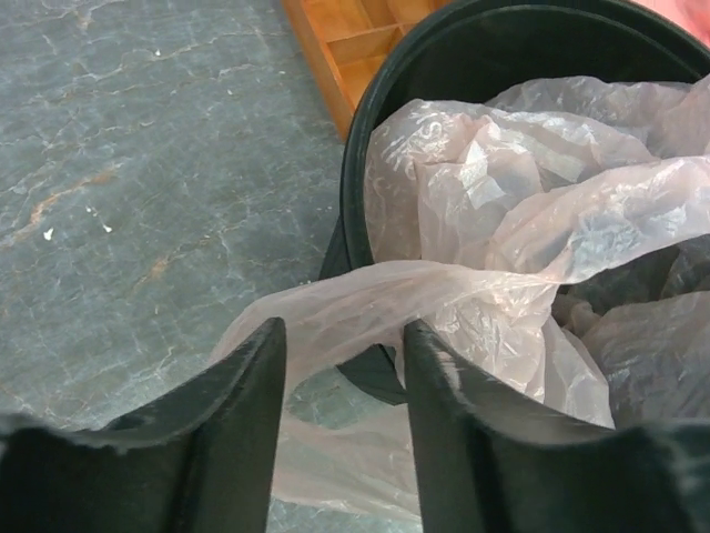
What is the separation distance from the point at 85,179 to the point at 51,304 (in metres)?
0.115

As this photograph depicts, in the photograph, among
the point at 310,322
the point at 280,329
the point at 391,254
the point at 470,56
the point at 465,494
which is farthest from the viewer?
the point at 470,56

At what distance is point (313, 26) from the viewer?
46.3 cm

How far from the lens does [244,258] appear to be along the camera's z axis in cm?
44.0

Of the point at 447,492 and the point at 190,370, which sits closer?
the point at 447,492

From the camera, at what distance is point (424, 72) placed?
22.8 cm

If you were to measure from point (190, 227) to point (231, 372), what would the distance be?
36.4cm

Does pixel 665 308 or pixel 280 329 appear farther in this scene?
pixel 665 308

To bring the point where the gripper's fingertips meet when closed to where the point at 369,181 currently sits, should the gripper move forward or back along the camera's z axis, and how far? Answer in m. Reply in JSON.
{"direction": "forward", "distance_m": 0.047}

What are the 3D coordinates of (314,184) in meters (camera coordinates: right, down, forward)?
(-0.040, -0.080, 0.472)

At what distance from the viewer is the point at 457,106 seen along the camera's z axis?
0.205 meters

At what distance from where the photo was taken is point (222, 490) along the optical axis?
0.233ft

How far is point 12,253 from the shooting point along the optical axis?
397 millimetres

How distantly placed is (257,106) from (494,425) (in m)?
0.465

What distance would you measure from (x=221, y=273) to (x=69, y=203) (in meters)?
0.145

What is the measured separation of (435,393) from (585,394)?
0.414ft

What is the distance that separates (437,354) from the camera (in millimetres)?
108

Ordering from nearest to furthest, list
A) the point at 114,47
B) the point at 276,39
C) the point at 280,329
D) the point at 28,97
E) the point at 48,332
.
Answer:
the point at 280,329
the point at 48,332
the point at 28,97
the point at 114,47
the point at 276,39

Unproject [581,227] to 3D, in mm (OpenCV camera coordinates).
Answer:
(76, -13, 162)

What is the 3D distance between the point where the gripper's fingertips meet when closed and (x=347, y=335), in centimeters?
0.4

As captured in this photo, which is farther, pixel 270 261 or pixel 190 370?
pixel 270 261

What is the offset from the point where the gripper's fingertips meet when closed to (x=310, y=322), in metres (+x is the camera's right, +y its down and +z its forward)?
(-0.011, -0.001, 0.003)

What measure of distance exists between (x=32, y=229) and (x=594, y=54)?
1.442ft

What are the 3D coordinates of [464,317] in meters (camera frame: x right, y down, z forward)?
(0.035, 0.016, 0.156)

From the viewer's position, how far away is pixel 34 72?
43.7 centimetres

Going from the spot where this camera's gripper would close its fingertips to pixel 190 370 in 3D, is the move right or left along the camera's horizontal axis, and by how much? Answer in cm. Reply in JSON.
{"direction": "left", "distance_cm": 13.7}

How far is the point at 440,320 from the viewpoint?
0.503 ft
